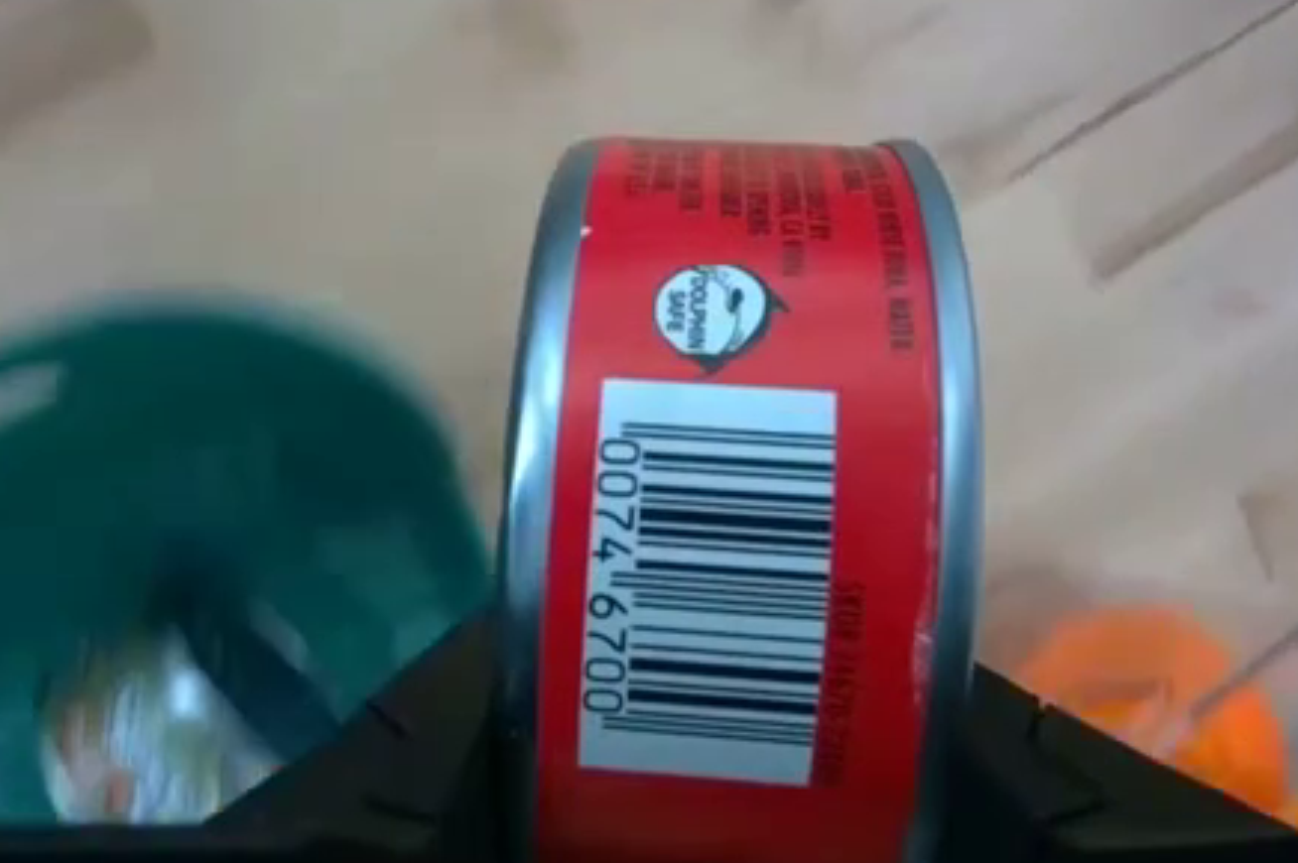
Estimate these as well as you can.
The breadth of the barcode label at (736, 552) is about 0.016 m.
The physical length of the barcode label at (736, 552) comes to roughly 0.028 m.
